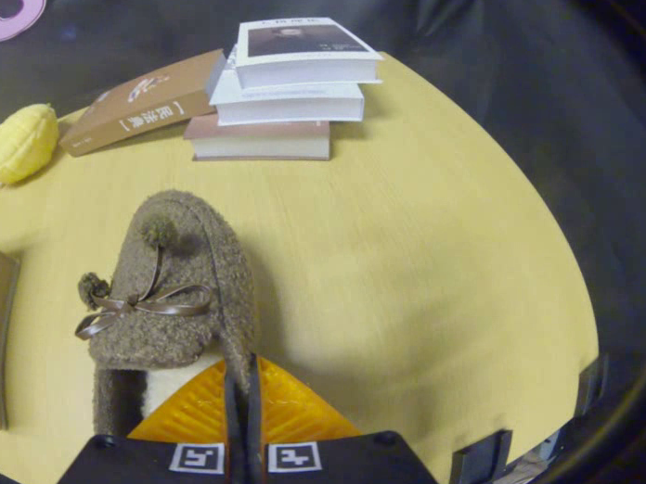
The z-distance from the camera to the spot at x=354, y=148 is 0.33 m.
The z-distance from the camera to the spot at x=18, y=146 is 0.26 m.
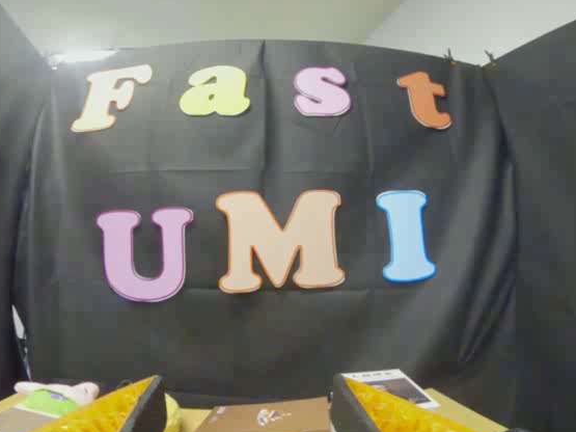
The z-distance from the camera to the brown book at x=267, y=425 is 0.52 m.
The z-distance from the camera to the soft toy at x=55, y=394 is 0.47 m.
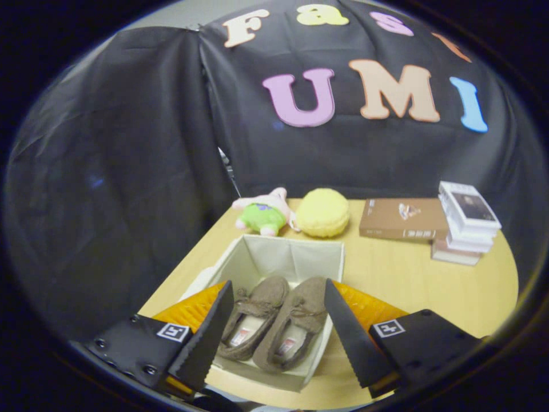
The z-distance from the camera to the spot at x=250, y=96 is 0.74 m.
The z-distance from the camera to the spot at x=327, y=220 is 0.47 m.
